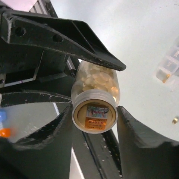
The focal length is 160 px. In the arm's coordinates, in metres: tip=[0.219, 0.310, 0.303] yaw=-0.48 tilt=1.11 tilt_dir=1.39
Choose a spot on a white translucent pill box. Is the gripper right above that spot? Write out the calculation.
White translucent pill box: pixel (172, 64)
Where the gripper would land: (155, 112)
Offset right in the picture ≈ 0.046 m
Offset up in the picture ≈ 0.112 m
Picture right, in the arm's axes = (cos(yaw), sin(yaw)) = (cos(-0.48), sin(-0.48)) = (0.887, -0.462)
Picture up, in the arm's axes = (-sin(yaw), cos(yaw)) = (0.462, 0.887)
Move = offset right × picture right + offset up × picture up = 0.046 × (0.887, -0.462) + 0.112 × (0.462, 0.887) = (0.093, 0.078) m
Target = tip + move = (0.219, 0.310) + (0.093, 0.078) = (0.312, 0.388) m
Length of the move = √(0.093² + 0.078²) = 0.121 m
Lined up (within 0.02 m)? 0.121 ≥ 0.02, so no
